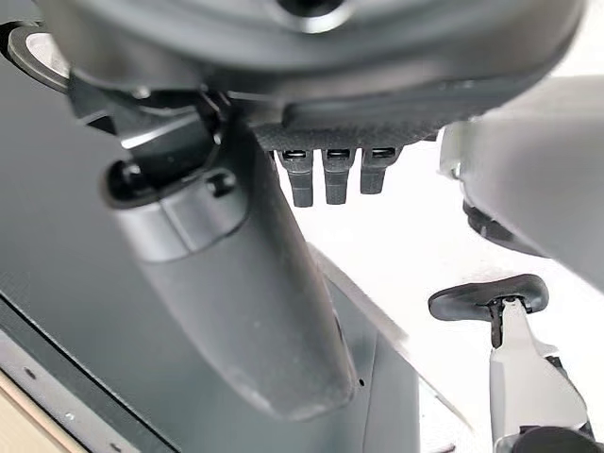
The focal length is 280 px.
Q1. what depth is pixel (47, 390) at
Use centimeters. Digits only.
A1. 25.1

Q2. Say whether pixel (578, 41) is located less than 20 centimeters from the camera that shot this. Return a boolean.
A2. False

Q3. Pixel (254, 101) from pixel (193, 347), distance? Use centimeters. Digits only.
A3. 35.0

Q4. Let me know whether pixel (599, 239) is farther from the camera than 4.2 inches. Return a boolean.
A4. False

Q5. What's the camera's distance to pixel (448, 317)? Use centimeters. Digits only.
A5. 59.4

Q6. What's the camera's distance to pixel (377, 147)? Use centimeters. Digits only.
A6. 9.2

